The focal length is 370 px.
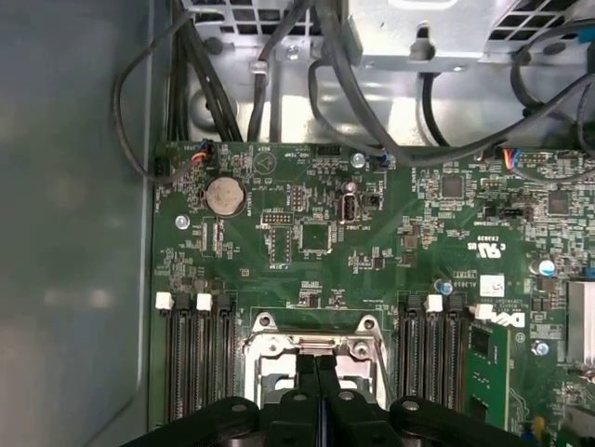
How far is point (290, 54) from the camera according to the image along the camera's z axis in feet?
0.70

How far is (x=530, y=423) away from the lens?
0.20 meters

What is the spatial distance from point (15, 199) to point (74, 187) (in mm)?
29

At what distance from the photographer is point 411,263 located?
198 millimetres

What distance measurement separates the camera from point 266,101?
21.6 centimetres

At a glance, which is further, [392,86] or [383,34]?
[392,86]

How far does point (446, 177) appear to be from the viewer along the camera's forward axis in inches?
7.84

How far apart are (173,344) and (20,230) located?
0.11 metres

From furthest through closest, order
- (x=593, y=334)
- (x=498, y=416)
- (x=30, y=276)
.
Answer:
(x=593, y=334) → (x=498, y=416) → (x=30, y=276)

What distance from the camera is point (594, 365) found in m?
0.19

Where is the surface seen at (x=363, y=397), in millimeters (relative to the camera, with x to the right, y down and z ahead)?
(21, 51, 111)

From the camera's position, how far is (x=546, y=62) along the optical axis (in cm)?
21.5

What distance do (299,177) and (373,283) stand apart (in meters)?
0.07

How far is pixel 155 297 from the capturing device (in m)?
0.20

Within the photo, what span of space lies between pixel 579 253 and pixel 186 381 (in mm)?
223

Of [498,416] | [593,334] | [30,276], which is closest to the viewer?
[30,276]

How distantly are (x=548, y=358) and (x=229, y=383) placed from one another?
0.17m

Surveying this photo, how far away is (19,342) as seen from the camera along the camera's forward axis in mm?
110

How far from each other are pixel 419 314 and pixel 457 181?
0.07m

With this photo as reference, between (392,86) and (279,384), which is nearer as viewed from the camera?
(279,384)

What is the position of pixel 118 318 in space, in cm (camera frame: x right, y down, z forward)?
(-8.2, 4.2, 17.1)

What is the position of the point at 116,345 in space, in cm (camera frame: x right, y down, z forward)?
(-8.3, 5.5, 16.9)

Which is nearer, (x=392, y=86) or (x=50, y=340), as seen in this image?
(x=50, y=340)
